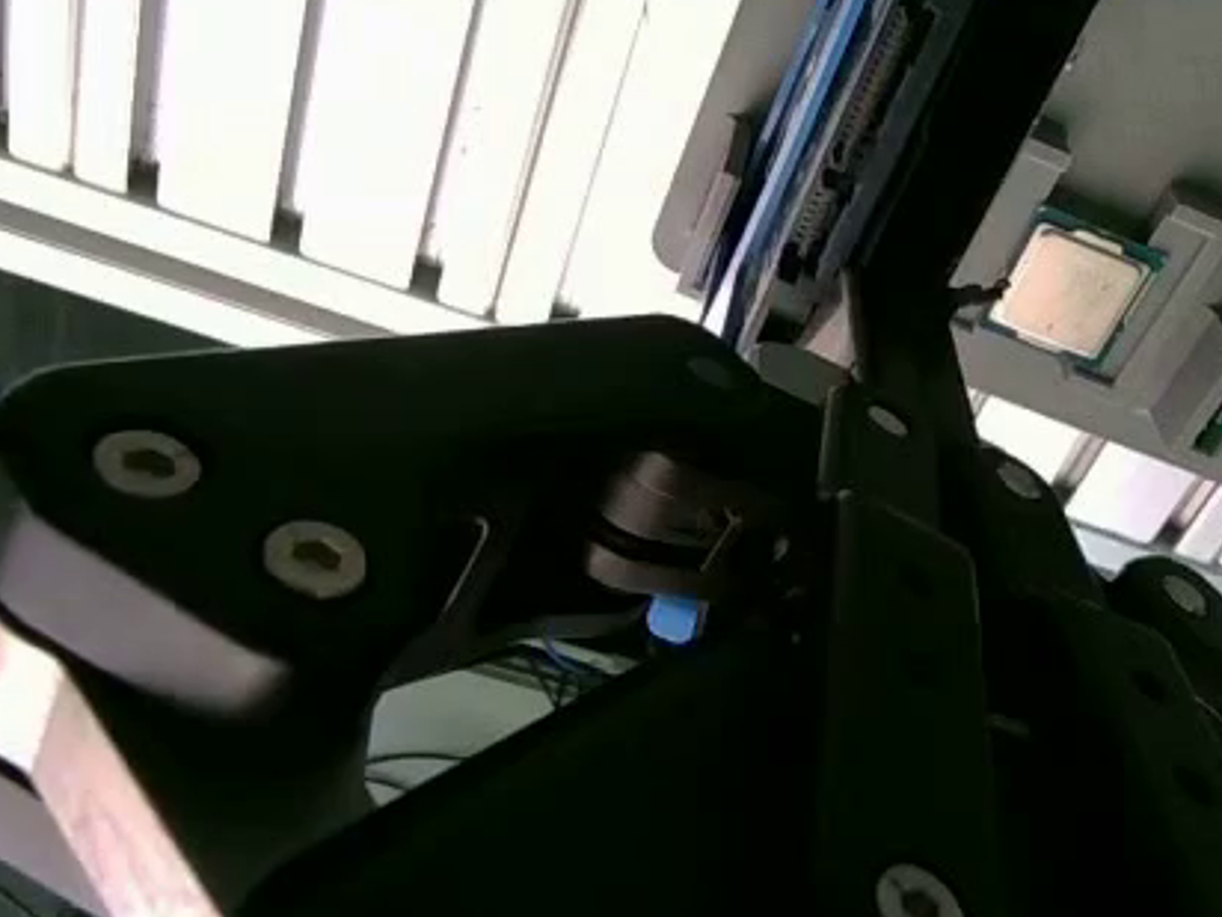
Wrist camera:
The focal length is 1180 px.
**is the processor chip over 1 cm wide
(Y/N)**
Y

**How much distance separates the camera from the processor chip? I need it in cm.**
~30.4 cm

